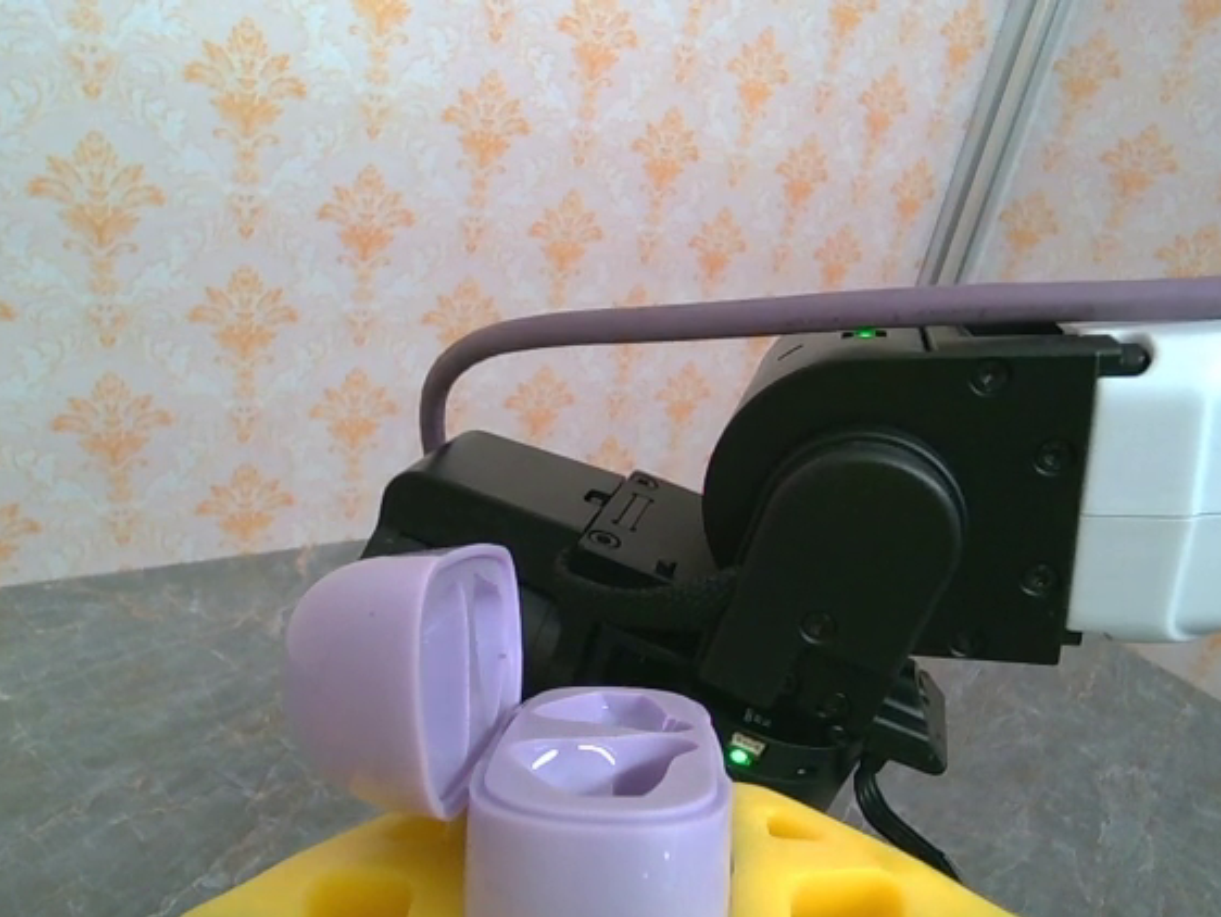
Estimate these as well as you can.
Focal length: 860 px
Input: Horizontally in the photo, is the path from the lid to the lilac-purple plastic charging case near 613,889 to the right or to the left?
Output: Right
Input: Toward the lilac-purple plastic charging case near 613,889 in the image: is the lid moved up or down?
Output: Down
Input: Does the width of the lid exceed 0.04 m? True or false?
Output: False
